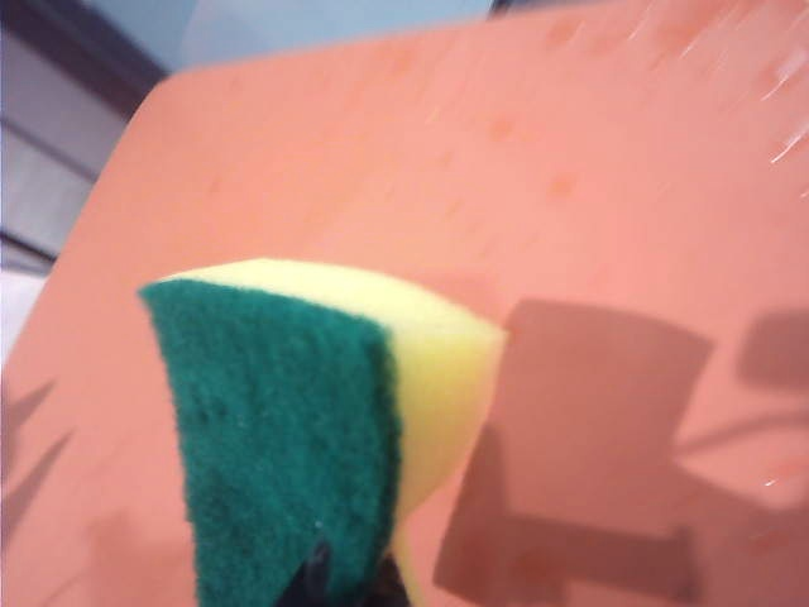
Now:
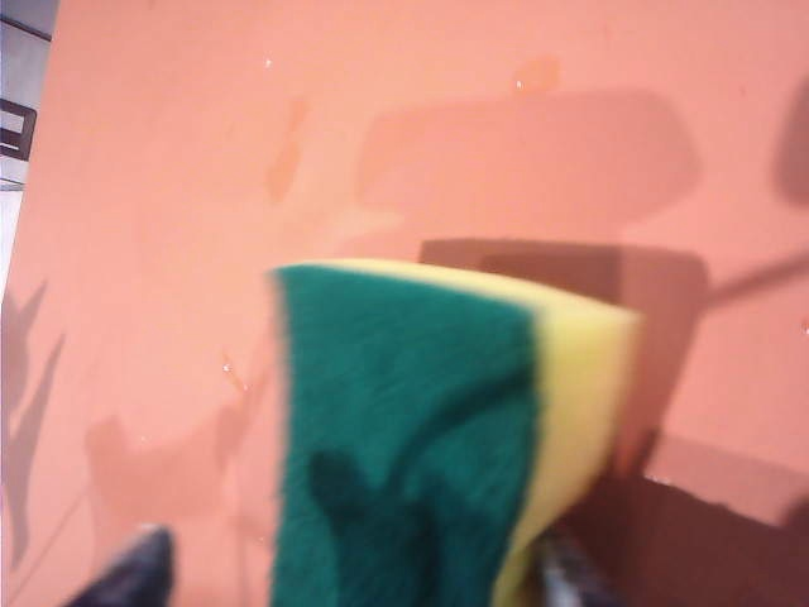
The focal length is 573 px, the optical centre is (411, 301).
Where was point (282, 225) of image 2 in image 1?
hidden
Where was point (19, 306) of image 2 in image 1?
[14, 399]
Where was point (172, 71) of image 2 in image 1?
[225, 238]
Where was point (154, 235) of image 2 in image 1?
hidden
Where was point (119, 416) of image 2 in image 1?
[131, 510]
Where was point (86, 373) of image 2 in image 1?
[95, 469]
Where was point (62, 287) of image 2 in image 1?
[74, 389]
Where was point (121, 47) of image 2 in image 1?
[173, 204]
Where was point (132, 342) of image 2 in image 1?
[153, 447]
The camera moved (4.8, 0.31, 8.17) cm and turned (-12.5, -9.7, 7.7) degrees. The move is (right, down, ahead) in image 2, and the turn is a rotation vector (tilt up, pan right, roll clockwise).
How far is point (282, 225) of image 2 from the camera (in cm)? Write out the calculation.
Match in image 1: hidden, so can't triangulate
Depth ≈ 20.0 cm
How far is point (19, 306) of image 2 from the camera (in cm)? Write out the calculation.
Match in image 1: (14, 399)
Lens distortion: small
Corrected for the turn = (14, 399) rotated by (12.5, 9.7, -7.7) degrees = (156, 310)
Parallax in x = 156 - 19 = 137 px
Pixels from centre = 156 - 411 = -255 px
Depth = (focal length · move right - pixels from centre · move ahead) / parallax = (573 · 4.8 - (-255) · 8.17) / 137 = (2750.4 - (-2083.35)) / 137 = 4833.75 / 137 = 35.3 cm
